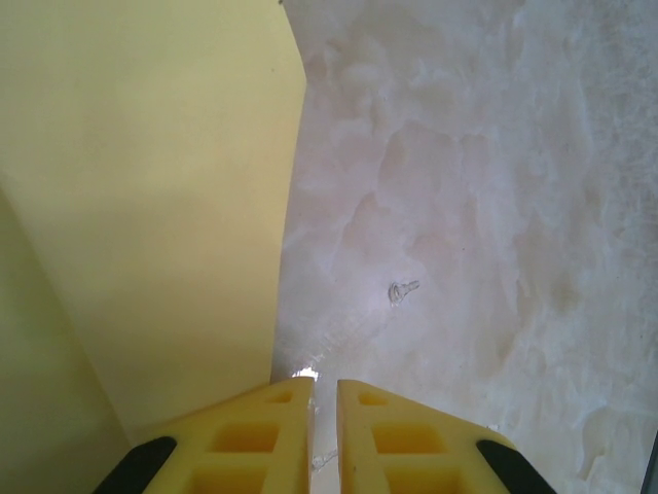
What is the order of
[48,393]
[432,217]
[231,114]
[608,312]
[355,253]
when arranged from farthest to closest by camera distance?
[608,312]
[432,217]
[355,253]
[231,114]
[48,393]

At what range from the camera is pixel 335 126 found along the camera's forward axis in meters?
0.111

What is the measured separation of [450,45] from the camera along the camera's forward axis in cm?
14.8

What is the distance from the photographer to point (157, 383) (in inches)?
2.94

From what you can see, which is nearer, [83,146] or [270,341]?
[83,146]

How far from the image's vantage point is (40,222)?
6.5cm

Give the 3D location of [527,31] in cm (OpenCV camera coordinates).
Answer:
(9.7, -10.4, 19.0)

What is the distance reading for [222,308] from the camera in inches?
3.29

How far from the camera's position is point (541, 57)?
19.7 cm

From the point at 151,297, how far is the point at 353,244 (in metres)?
0.056

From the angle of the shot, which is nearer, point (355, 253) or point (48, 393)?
point (48, 393)

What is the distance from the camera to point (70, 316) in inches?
2.68

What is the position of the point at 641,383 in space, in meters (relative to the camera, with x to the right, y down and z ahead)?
(0.203, 0.085, 0.255)

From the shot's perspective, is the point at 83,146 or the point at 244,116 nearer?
the point at 83,146

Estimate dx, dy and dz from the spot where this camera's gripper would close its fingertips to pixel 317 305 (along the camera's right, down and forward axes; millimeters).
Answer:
(-2, -20, 10)

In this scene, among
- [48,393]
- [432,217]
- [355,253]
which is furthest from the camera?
[432,217]

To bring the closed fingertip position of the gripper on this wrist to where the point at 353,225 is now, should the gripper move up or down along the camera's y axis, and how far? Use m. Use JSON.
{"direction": "up", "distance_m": 0.041}

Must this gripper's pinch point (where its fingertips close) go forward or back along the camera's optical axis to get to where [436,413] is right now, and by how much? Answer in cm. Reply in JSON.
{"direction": "back", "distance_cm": 2.0}

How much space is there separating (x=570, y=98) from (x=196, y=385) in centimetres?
23.5

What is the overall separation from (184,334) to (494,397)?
0.123 m

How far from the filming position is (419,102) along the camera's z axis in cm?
13.5

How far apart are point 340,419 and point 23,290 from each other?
0.063m

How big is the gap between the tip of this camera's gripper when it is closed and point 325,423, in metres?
0.013

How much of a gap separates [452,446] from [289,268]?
0.053 meters

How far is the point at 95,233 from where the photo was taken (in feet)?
0.229

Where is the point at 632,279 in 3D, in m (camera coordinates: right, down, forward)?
(0.202, 0.019, 0.260)

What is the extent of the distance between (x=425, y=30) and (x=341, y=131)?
0.194ft
